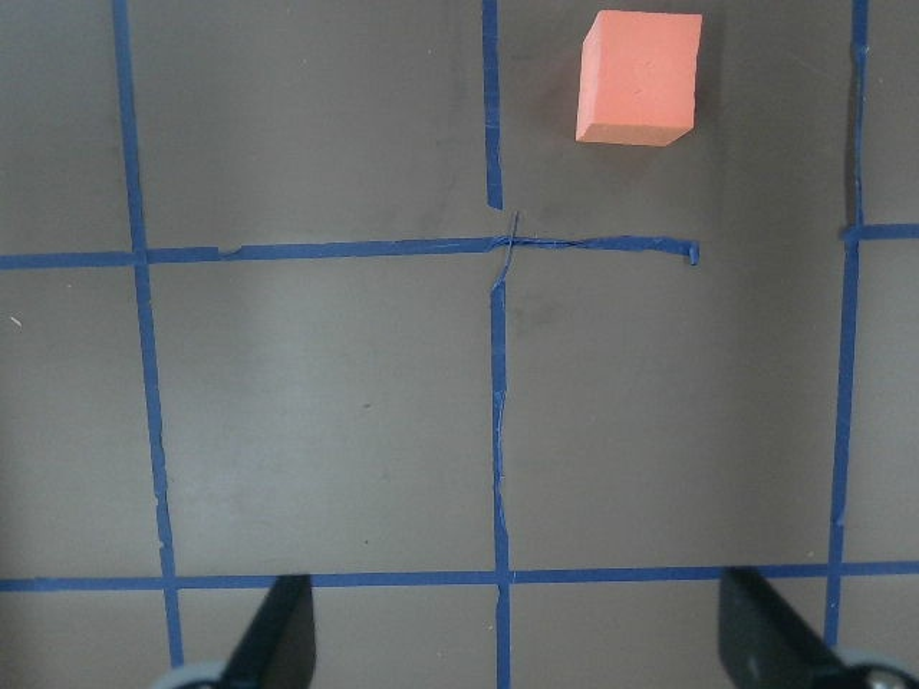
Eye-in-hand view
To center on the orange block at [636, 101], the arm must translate right.
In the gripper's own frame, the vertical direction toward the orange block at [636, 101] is up.
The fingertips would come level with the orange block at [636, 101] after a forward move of 242 mm.
